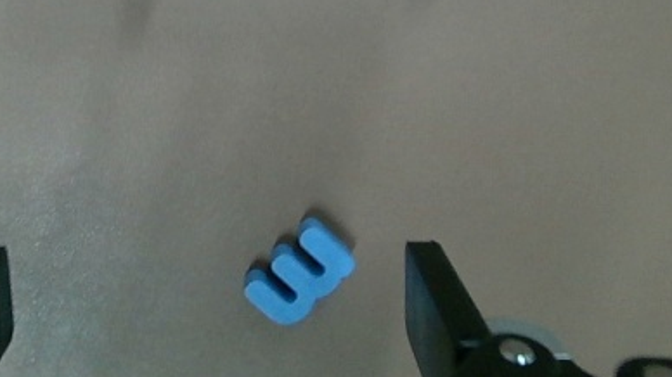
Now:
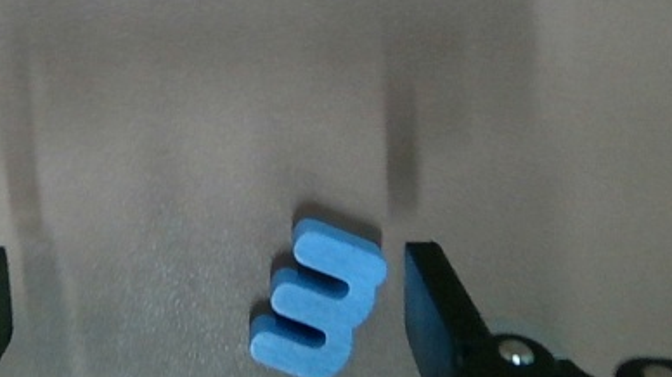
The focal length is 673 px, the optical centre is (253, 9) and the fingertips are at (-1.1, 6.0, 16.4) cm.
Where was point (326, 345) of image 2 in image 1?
[295, 302]
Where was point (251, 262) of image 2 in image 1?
[257, 231]
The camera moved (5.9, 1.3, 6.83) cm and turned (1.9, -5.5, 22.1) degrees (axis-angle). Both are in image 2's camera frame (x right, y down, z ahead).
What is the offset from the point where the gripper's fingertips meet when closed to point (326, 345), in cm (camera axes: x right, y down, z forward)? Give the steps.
In image 1: (295, 302)
Lens distortion: small
With the camera's turn undone = (295, 302) rotated by (-1.9, 5.5, -22.1) degrees = (476, 283)
Disparity in x = 476 - 326 = 150 px
Pixels from centre = 476 - 253 = 223 px
Depth = (focal length · move right - pixels from centre · move ahead) / disparity = (673 · 5.9 - 223 · 6.83) / 150 = (3970.7 - 1523.09) / 150 = 2447.61 / 150 = 16.3 cm
Right of the camera = (x - centre x) · depth / focal length = (326 - 253) · 16.3 / 673 = 1.8 cm
Down from the camera = (y - centre y) · depth / focal length = (345 - 9) · 16.3 / 673 = 8.1 cm
Offset = (right, down, depth) - fingertips = (1.8, 8.1, 16.3) - (-1.1, 6.0, 16.4) = (2.9, 2.1, -0.1) cm
Between the fingers? no
